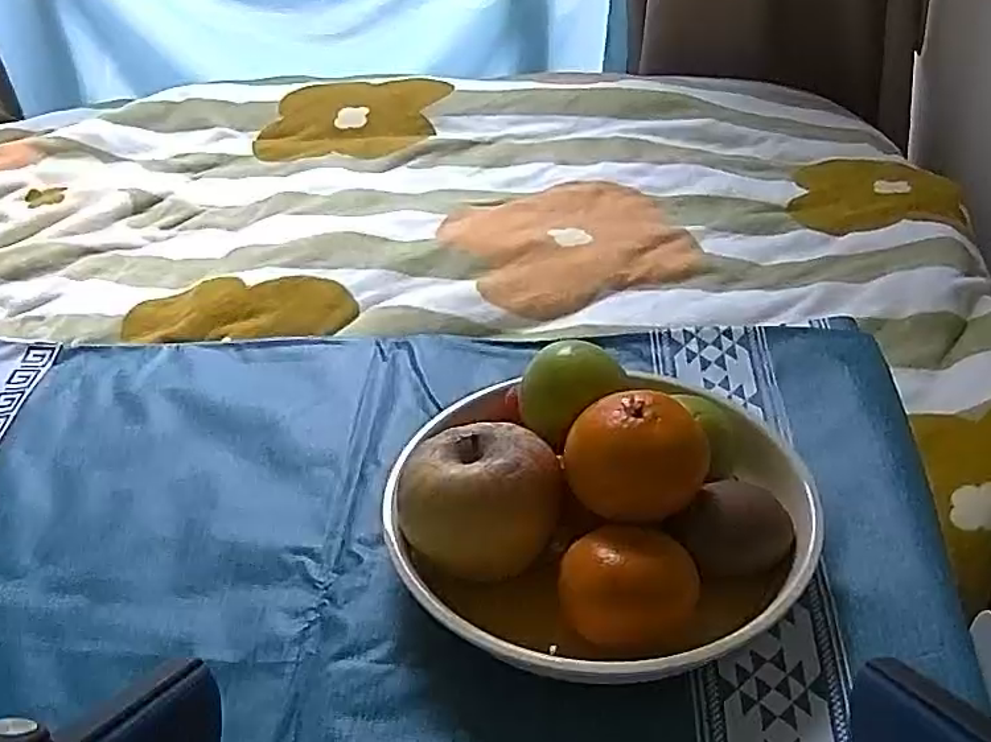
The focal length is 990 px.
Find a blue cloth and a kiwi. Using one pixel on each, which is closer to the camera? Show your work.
Blue cloth: at (250, 519), depth ≈ 48.9 cm
Kiwi: at (737, 526), depth ≈ 42.0 cm
Comparison: 42.0 < 48.9
Closer to the camera: kiwi
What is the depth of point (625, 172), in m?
1.216
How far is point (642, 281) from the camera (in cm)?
103.2
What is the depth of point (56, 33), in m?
1.655
